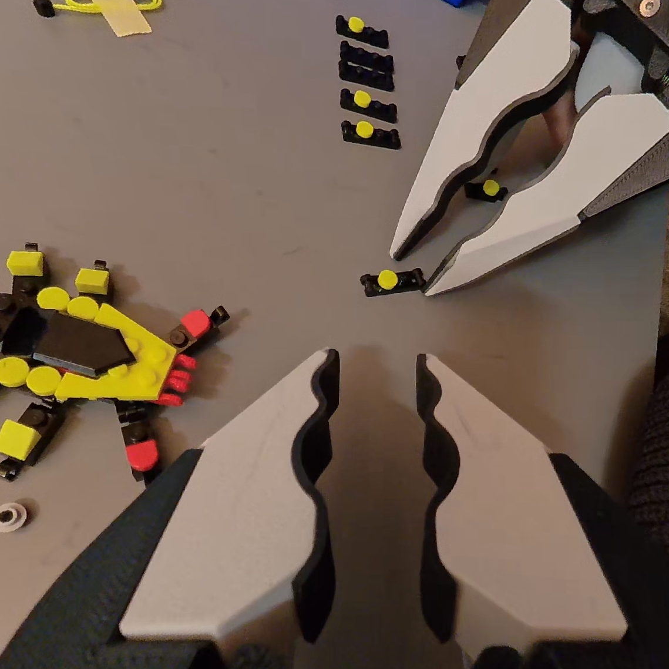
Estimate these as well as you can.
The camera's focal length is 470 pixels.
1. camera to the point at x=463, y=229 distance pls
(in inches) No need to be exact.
9
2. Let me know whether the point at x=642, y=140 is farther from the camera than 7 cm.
Yes
